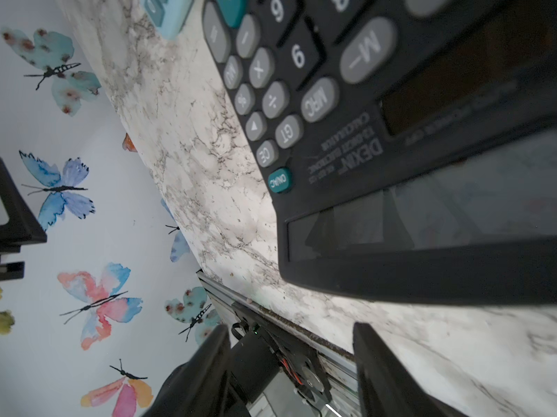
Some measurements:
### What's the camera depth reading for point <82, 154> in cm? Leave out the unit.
47.1

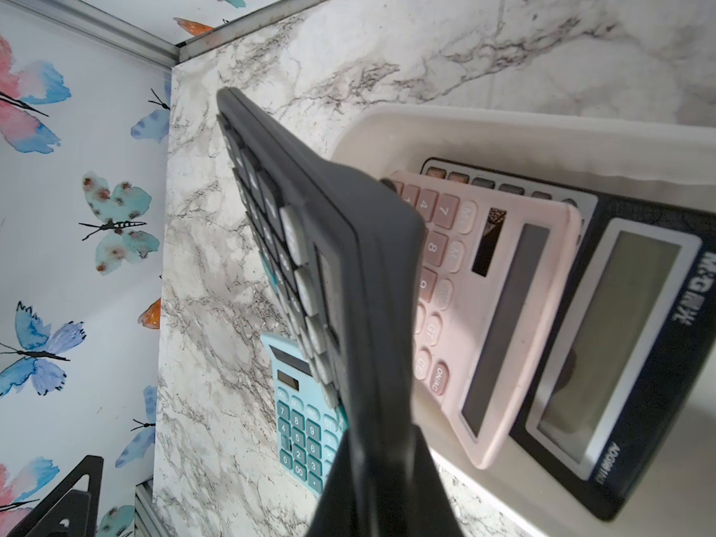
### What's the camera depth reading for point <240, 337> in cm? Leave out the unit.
40.9

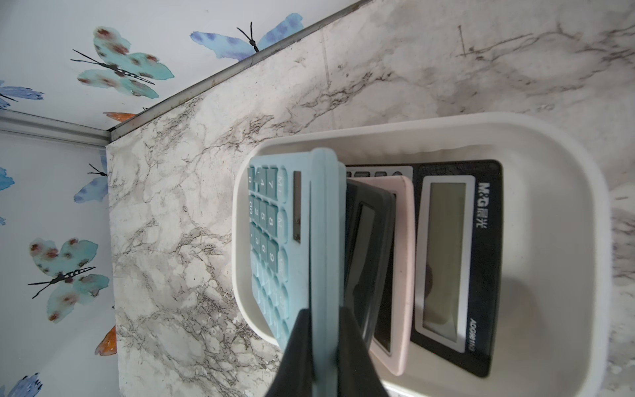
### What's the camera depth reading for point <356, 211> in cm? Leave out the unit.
13.7

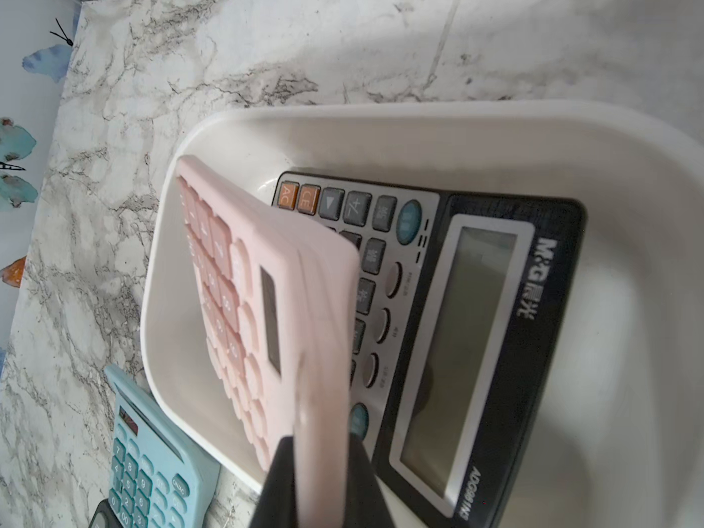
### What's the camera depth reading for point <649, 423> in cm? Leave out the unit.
14.9

